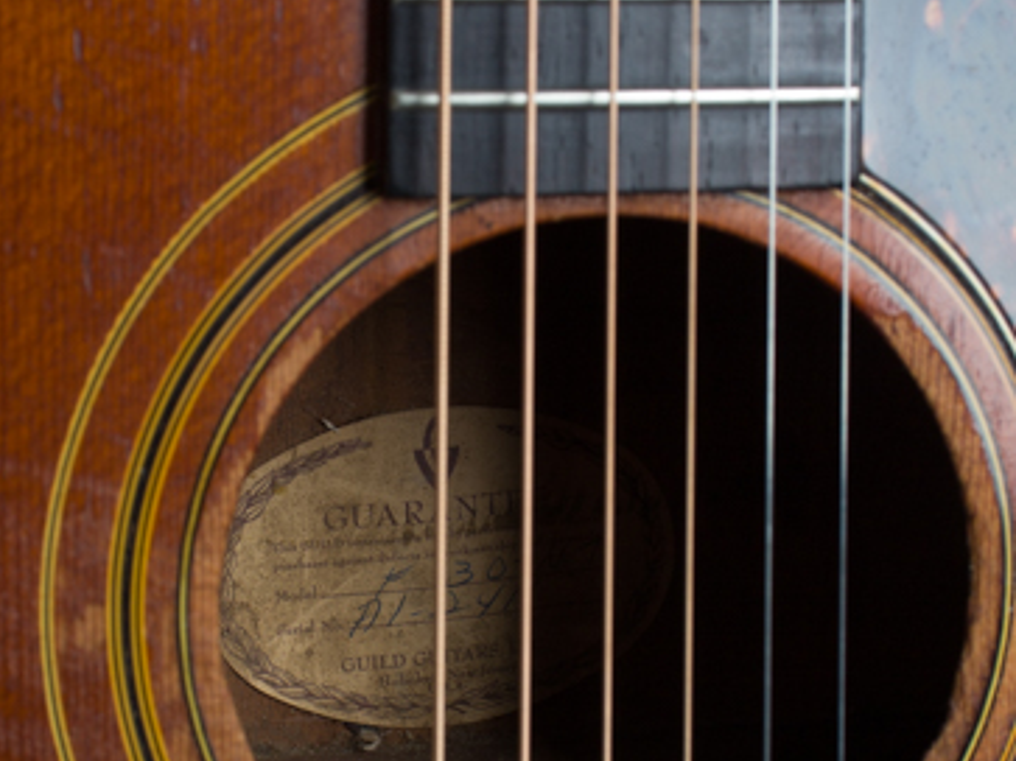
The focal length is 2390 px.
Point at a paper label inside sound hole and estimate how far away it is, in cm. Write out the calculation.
Pixel: (379, 569)
Edge pixels: (222, 602), (670, 530)
Apparent size = √((670 - 222)² + (602 - 530)²) = 454 px
Physical size ≈ 6.7 cm
Depth = focal length · physical size / apparent size = 2390 · 6.7 / 454 = 35.3 cm
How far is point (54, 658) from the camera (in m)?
0.287
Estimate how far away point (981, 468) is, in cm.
31.2
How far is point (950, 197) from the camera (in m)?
0.307
